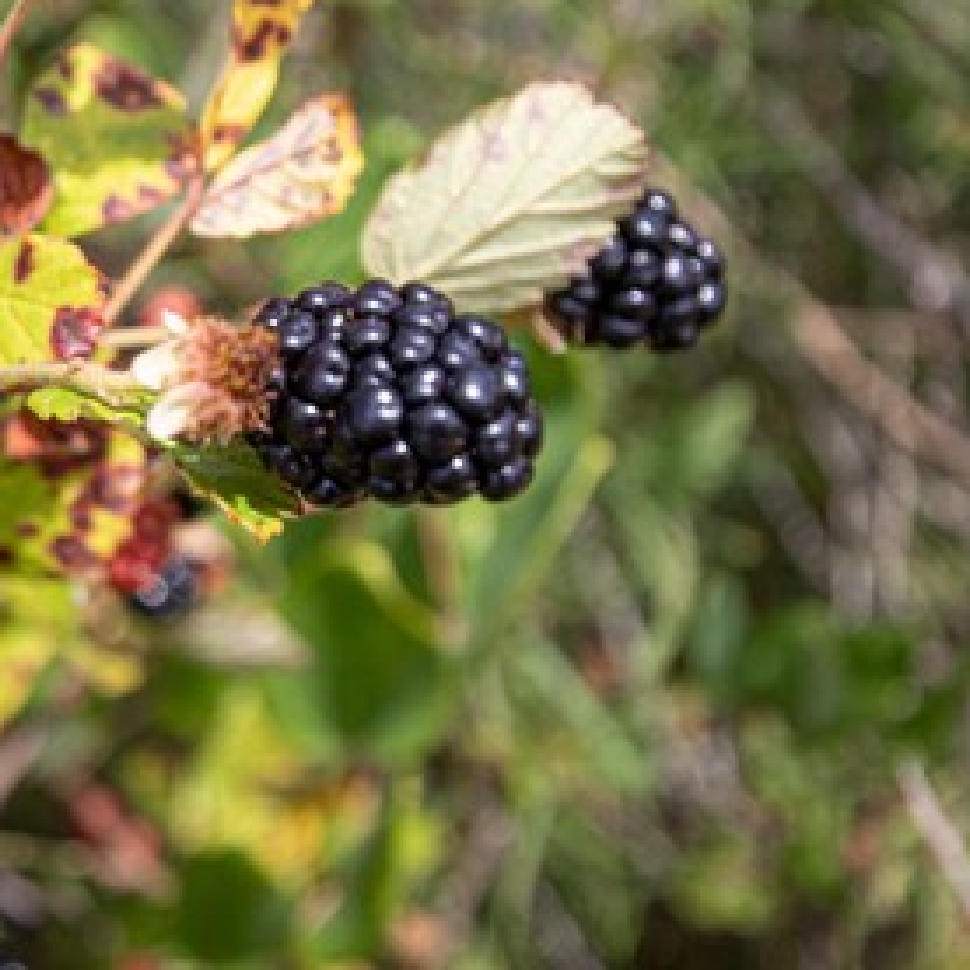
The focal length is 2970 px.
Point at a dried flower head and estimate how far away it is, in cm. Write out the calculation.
Location: (208, 379)
Opposite edges: (145, 421), (274, 348)
Apparent size = √((274 − 145)² + (421 − 348)²) = 148 px
Real size ≈ 1.2 cm
Depth = focal length × real size ÷ apparent size = 2970 × 1.2 ÷ 148 = 24.1 cm
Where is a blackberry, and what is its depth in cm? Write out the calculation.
Location: (393, 400)
Opposite edges: (278, 369), (537, 435)
Apparent size = √((537 − 278)² + (435 − 369)²) = 267 px
Real size ≈ 2.1 cm
Depth = focal length × real size ÷ apparent size = 2970 × 2.1 ÷ 267 = 23.4 cm
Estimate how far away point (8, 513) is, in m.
0.275
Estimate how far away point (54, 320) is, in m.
0.245
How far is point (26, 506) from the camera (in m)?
0.275
